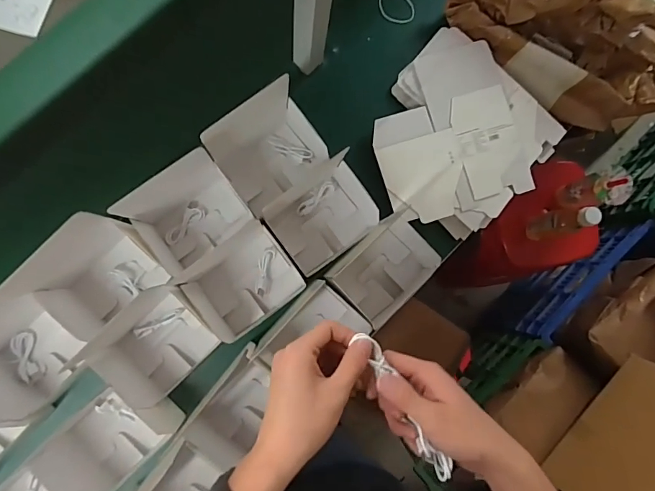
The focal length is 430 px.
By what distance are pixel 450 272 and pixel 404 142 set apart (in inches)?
27.00

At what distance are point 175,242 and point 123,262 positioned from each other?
90 millimetres

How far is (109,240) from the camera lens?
0.68 metres

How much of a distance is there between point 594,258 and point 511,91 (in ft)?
2.50

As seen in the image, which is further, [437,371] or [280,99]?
[280,99]

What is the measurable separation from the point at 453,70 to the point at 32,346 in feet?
2.74

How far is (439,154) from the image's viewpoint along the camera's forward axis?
0.73 m

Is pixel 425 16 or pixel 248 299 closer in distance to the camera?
pixel 248 299

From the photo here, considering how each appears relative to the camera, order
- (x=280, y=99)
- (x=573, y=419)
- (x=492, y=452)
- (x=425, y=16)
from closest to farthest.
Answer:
(x=492, y=452) < (x=280, y=99) < (x=425, y=16) < (x=573, y=419)

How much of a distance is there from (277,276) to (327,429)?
366mm

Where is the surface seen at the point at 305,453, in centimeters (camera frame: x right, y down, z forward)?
(-1.9, 17.8, 36.4)

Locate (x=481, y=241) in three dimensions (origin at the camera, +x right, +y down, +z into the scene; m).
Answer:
(0.420, -0.011, 1.162)

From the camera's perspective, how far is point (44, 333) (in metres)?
0.68

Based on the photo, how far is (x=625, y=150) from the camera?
164.1cm

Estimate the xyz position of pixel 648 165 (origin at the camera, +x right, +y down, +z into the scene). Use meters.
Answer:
(1.053, -0.263, 1.394)

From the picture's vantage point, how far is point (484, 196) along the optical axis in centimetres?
73.3

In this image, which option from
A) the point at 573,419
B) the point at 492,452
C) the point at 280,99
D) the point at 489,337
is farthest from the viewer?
the point at 489,337

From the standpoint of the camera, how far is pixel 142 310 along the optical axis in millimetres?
572

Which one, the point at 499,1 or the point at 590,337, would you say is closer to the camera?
the point at 499,1

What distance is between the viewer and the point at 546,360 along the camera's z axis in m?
1.03

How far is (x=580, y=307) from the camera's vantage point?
110.3 centimetres

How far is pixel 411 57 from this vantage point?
2.481 ft

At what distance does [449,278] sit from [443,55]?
2.432 feet
